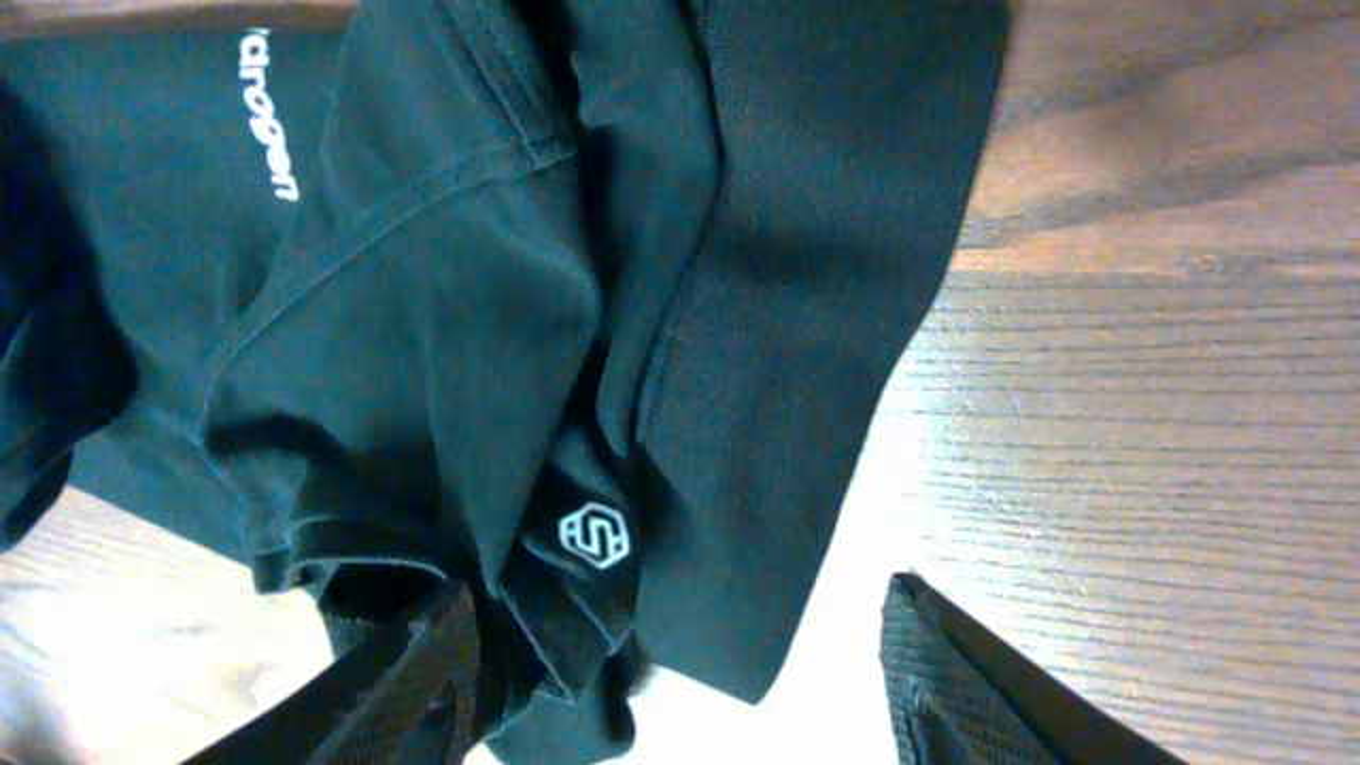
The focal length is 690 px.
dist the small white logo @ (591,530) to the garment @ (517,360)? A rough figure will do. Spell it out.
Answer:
five centimetres
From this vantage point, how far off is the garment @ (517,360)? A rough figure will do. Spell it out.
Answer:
eighteen centimetres
